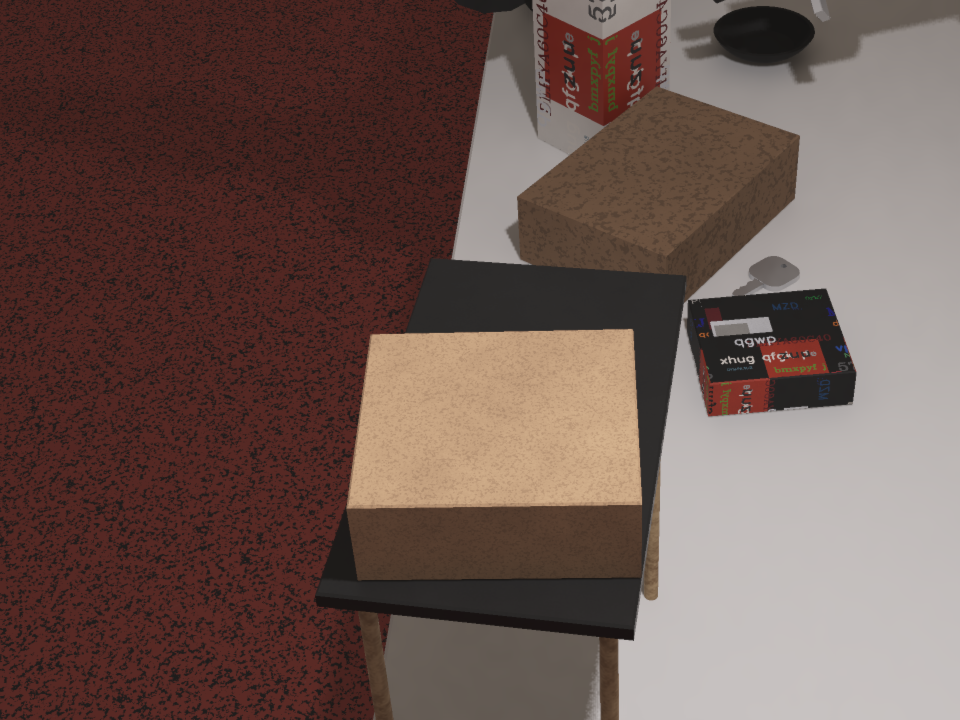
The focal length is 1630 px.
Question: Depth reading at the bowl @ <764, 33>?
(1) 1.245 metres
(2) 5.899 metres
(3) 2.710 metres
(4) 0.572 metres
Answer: 1

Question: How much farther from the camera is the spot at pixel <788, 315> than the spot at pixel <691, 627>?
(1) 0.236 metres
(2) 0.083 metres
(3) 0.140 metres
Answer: 3

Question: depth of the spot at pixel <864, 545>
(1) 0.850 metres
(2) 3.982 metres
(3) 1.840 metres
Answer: 1

